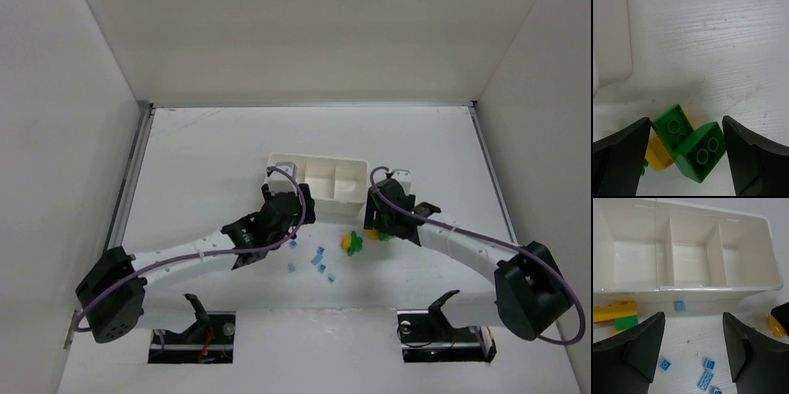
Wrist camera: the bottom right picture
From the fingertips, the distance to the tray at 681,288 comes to seven centimetres.
